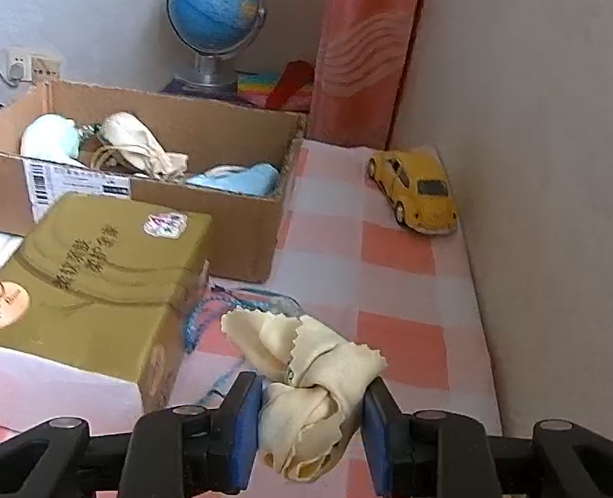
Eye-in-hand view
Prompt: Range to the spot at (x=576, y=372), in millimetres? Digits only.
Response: 236

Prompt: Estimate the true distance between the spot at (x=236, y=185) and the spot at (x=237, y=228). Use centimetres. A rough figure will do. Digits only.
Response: 6

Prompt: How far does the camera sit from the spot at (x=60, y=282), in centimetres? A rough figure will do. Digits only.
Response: 25

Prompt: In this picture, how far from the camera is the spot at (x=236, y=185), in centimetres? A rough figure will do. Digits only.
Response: 39

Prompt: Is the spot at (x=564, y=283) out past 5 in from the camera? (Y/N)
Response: Y.

